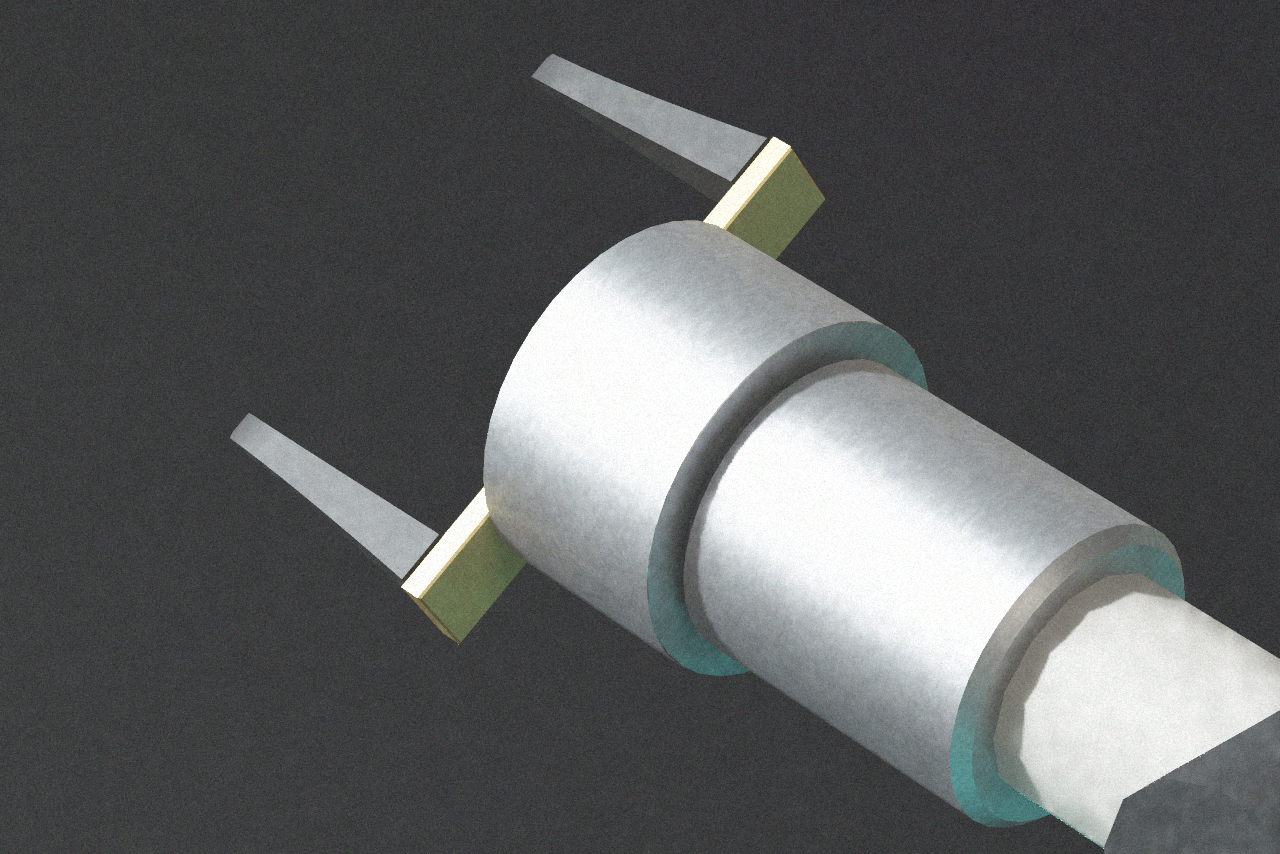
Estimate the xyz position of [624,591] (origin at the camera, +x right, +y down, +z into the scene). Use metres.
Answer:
(-0.003, 0.033, 1.007)

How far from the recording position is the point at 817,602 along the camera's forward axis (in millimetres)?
975

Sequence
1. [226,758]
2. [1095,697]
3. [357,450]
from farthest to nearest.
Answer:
[357,450], [226,758], [1095,697]

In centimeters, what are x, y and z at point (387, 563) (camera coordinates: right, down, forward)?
(-5.3, 2.8, 103.9)

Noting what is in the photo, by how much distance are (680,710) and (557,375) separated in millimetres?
1316

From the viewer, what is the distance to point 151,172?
267.0 centimetres

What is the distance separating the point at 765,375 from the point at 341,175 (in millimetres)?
1693

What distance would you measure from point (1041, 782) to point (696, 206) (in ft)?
5.620

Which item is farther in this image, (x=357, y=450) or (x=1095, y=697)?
(x=357, y=450)

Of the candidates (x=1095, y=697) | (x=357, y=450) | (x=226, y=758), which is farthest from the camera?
(x=357, y=450)

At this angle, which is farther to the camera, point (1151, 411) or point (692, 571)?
point (1151, 411)

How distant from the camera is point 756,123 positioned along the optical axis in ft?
8.948

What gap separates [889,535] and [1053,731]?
0.051 meters

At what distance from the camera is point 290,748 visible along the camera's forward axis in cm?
228.8

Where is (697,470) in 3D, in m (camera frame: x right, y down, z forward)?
(0.011, 0.009, 0.993)

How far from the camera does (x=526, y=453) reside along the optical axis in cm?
101.5

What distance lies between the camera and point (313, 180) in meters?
2.669

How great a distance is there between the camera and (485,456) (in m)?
1.025

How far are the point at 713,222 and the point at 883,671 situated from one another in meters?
0.128

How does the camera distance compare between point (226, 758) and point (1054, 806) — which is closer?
point (1054, 806)

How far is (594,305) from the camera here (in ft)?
3.325

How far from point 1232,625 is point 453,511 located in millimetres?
381

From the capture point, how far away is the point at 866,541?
970 millimetres
